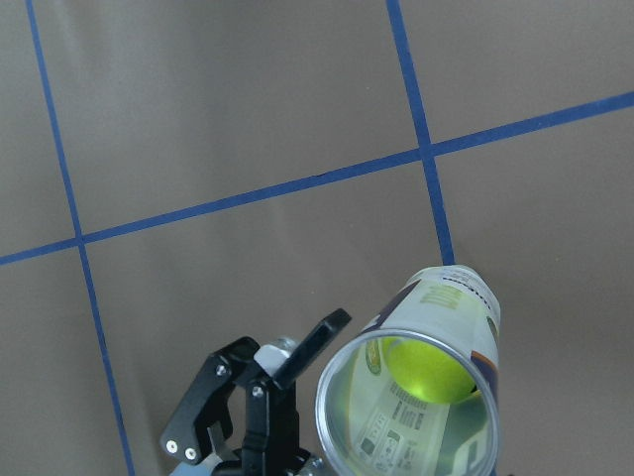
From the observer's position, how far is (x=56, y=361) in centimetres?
55.6

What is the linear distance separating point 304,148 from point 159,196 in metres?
0.169

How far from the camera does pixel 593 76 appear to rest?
1.061ft

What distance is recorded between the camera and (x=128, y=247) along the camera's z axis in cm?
49.6

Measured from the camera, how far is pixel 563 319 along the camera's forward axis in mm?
346

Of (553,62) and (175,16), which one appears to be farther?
(175,16)

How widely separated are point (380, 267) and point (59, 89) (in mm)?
409

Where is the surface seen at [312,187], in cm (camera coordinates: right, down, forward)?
(-0.4, -4.4, 41.1)

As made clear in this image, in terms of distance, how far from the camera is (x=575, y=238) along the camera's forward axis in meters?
0.338

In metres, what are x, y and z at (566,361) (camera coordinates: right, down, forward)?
(0.190, 0.096, 0.349)

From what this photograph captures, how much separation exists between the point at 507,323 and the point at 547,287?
0.041 m

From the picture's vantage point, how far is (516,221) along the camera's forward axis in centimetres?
35.2

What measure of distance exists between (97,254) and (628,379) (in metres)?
0.515

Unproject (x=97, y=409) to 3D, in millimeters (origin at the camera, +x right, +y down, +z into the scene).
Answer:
(-259, 204, 538)

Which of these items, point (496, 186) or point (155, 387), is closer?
point (496, 186)

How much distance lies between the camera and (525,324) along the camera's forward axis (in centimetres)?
35.7

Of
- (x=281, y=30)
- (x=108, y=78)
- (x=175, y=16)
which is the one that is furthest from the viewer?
(x=108, y=78)

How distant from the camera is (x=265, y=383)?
10.15 inches

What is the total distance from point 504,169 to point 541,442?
0.218m

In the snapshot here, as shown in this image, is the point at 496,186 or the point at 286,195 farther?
the point at 286,195

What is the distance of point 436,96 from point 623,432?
0.291 meters

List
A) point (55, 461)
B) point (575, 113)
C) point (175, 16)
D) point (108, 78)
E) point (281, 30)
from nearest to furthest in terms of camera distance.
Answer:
1. point (575, 113)
2. point (281, 30)
3. point (175, 16)
4. point (108, 78)
5. point (55, 461)

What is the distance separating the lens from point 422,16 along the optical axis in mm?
361
